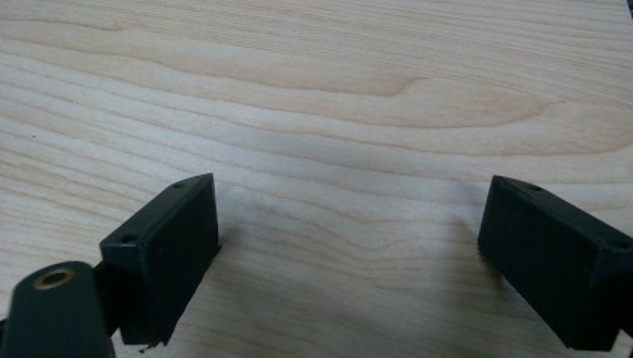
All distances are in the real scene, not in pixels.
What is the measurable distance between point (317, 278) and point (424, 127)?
6.7 centimetres

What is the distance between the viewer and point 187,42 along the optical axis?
14.2 cm

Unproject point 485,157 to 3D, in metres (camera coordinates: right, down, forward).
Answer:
(0.060, -0.007, 0.114)

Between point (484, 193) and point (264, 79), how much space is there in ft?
0.303

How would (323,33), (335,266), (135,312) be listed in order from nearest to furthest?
(135,312) < (335,266) < (323,33)

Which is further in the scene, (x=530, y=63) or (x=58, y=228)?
(x=530, y=63)

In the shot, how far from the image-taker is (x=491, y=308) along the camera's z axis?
3.60 inches

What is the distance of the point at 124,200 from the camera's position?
0.108 metres

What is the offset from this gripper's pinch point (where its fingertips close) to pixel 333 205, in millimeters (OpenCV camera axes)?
(-3, 2, -6)

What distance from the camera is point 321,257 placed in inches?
3.88

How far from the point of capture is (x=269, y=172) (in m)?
0.112

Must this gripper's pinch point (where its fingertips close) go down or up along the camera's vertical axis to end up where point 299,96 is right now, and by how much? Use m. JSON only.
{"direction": "up", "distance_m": 0.039}

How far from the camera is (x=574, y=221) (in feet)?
0.208

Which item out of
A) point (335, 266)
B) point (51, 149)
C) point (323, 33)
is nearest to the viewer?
point (335, 266)

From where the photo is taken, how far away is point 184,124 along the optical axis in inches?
4.79

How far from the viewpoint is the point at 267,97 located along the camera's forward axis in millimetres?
127

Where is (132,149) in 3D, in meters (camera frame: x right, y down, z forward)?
(-0.067, -0.010, 0.117)

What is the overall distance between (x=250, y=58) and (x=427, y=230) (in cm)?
9.9

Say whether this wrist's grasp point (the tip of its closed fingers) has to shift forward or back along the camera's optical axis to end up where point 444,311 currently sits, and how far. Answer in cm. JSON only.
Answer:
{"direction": "back", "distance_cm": 2.1}

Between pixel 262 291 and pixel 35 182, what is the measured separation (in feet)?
0.292

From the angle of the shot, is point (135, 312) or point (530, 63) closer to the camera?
point (135, 312)

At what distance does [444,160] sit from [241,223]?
7.3 centimetres

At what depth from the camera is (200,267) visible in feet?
0.266

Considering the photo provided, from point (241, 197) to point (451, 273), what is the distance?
7.0cm

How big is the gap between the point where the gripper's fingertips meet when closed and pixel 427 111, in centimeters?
4.8

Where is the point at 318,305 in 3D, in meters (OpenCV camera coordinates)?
(0.001, 0.036, 0.092)
